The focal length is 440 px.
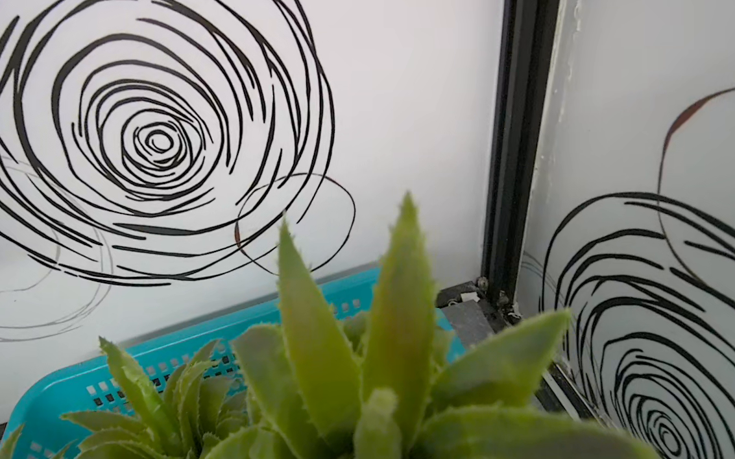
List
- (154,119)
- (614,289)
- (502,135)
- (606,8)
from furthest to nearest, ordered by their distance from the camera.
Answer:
(502,135)
(614,289)
(154,119)
(606,8)

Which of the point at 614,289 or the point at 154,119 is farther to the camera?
the point at 614,289

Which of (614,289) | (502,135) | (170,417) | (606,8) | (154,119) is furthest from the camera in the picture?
(502,135)

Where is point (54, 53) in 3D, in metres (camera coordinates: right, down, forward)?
(-0.225, -0.118, 0.292)

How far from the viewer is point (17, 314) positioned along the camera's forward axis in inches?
15.45

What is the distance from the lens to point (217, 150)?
0.367m

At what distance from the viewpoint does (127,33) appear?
0.986ft

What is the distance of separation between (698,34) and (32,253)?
510 mm

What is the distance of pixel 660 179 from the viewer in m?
0.306

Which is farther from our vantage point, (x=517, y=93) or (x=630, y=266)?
(x=517, y=93)

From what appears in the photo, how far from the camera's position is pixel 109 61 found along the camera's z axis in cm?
30.6

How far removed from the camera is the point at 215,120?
353 mm

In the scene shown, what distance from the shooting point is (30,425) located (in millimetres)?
316

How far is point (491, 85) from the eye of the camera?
1.337 feet

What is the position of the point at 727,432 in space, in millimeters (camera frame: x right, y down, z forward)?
(229, 123, 303)

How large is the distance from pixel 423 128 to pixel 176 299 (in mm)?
297

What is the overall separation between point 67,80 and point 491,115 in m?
0.356

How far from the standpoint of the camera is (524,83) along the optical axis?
381mm

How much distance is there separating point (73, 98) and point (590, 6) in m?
0.381

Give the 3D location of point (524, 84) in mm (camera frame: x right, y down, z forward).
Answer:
(127, -111, 382)

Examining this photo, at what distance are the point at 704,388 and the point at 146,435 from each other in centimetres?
34.6

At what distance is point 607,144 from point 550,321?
0.945 feet

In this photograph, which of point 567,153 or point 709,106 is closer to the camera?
point 709,106
